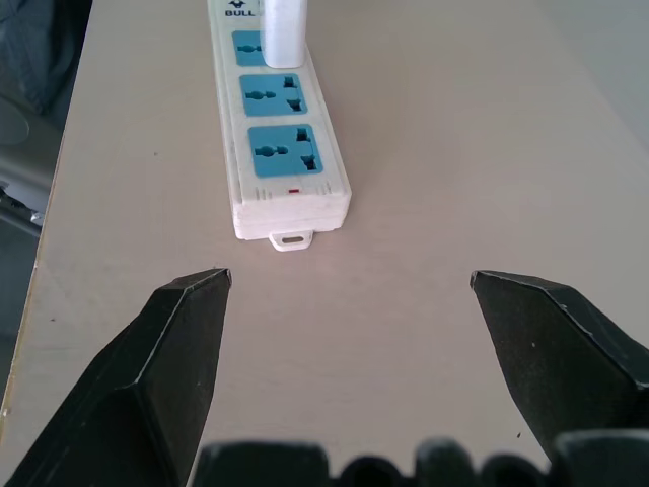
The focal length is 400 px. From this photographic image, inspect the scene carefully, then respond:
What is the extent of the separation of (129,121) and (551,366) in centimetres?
25.8

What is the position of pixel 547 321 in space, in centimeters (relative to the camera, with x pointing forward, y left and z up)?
(7.4, -4.3, -1.5)

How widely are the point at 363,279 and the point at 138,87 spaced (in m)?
0.197

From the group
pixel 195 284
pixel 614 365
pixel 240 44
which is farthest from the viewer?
pixel 240 44

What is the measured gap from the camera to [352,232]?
22.5 centimetres

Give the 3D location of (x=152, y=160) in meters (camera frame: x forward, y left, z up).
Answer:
(0.236, 0.098, 0.048)

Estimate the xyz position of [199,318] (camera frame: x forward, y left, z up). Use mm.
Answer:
(81, 24, -15)

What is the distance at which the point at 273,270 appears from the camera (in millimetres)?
206

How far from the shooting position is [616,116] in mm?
320

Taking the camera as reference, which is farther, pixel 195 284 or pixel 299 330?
pixel 299 330

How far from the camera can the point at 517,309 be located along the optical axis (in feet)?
0.276

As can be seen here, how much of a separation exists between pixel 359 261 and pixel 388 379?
6.3 cm

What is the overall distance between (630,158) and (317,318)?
27.1 cm

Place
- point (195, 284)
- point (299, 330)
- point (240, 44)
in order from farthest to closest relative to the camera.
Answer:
point (240, 44) > point (299, 330) > point (195, 284)

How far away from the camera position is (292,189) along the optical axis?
188 mm

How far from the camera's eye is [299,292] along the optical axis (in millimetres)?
201

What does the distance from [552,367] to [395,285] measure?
0.453 ft

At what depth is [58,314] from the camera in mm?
184

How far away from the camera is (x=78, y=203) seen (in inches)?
8.47

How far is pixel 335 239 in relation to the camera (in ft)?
0.723

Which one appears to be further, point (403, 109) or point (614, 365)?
point (403, 109)

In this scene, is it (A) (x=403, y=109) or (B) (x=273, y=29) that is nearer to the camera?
(B) (x=273, y=29)

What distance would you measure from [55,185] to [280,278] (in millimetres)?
137
